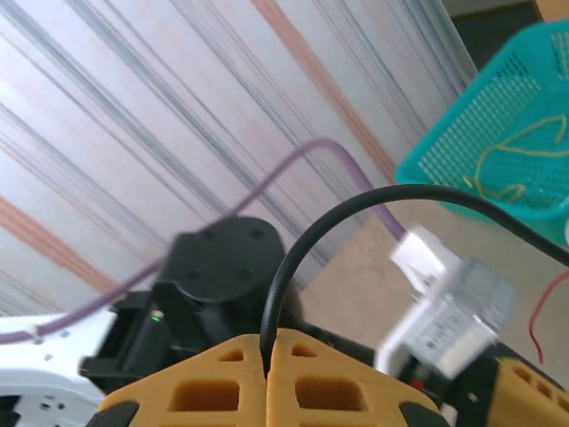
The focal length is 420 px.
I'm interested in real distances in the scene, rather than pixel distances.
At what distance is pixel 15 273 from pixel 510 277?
71.5cm

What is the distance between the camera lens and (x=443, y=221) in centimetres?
66.5

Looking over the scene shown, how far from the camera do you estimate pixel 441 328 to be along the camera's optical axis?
181 millimetres

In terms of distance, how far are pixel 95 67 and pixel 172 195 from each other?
231 mm

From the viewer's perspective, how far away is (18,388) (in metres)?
0.308

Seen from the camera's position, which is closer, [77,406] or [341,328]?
[77,406]

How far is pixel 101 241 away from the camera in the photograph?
26.58 inches

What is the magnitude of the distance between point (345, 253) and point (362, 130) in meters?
0.244

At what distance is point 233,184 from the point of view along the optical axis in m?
0.738

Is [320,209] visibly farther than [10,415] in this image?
Yes

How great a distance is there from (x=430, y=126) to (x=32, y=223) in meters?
0.771

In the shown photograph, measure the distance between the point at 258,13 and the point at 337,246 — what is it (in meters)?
0.460

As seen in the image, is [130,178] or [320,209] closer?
[130,178]

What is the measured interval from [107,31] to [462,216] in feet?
1.981

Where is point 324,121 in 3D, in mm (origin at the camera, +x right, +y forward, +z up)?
(74, 780, 173)

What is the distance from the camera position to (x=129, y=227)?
687 millimetres

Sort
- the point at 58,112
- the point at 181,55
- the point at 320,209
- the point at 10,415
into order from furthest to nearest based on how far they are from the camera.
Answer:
the point at 320,209 > the point at 181,55 > the point at 58,112 > the point at 10,415

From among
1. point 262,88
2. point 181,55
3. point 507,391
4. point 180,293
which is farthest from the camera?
point 262,88

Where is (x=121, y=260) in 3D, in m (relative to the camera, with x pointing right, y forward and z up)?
(-0.277, 0.696, -0.080)

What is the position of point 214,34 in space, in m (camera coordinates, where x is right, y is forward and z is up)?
(-0.114, 0.660, 0.290)

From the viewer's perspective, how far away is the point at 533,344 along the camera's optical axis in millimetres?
464

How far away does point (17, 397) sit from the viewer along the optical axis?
14.85 inches

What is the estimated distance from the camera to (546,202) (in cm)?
55.8
